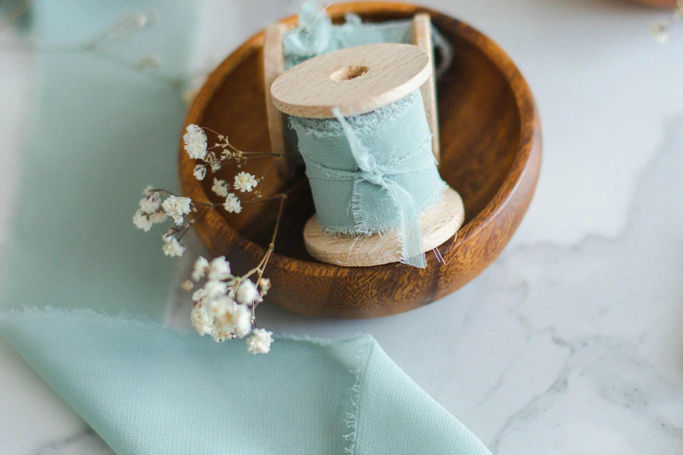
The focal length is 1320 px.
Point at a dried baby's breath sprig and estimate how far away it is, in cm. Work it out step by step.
Pixel: (215, 276)
Endpoints: (196, 124), (253, 353)
Apparent span = √((253 − 196)² + (353 − 124)²) = 236 px
Physical span ≈ 7.4 cm
Distance from the camera = focal length × physical span / apparent span = 1320 × 7.4 / 236 = 41.4 cm
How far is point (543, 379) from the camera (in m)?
0.438
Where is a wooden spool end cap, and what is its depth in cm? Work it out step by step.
Pixel: (385, 242)
Endpoints: (310, 254), (462, 217)
Apparent span = √((462 − 310)² + (254 − 217)²) = 156 px
Physical span ≈ 4.9 cm
Distance from the camera = focal length × physical span / apparent span = 1320 × 4.9 / 156 = 41.5 cm
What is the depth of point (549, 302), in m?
0.456
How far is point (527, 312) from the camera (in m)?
0.454
